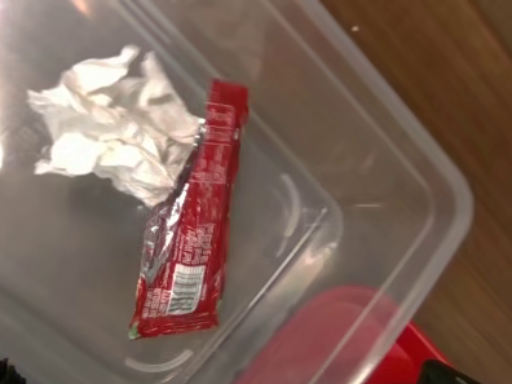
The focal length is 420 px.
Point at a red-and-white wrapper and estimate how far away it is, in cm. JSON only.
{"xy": [186, 226], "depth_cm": 21.2}
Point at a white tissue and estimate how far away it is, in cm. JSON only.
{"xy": [123, 127], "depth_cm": 19.2}
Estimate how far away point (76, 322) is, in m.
0.233
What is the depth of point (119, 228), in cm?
23.6
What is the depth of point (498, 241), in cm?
31.7
